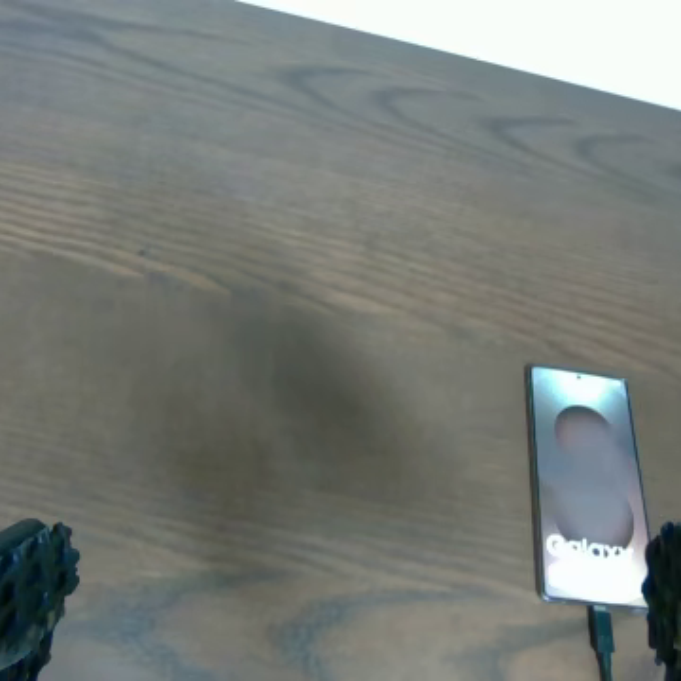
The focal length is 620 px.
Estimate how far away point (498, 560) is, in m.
0.378
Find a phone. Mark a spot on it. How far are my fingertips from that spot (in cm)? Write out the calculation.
Where the fingertips would meet: at (354, 558), depth ≈ 9.5 cm
Phone: at (589, 502), depth ≈ 40.3 cm
Ahead = object depth - fingertip depth = 40.3 - 9.5 = 30.8 cm
Right of the fingertips ≈ 15.1 cm
Down from the fingertips ≈ 7.3 cm
Straight-line distance = √(ahead² + right² + down²) = √(30.8² + 15.1² + 7.3²) = 35.1 cm
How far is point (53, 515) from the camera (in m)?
0.338
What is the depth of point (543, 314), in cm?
48.2
